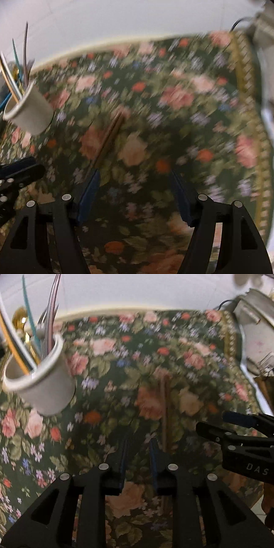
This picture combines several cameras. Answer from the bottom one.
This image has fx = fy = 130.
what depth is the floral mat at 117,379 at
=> ~21.3 centimetres
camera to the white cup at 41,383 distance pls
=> ~10.9 centimetres
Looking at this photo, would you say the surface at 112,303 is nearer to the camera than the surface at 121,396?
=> No
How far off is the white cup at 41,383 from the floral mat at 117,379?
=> ~12.7 centimetres
